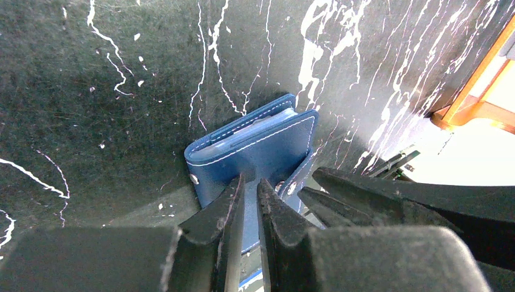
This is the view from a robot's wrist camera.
- the blue cover at (272,156) approach depth from fingertips: 0.011 m
- the blue cover at (272,156) lateral displacement from the fingertips: right 0.014 m
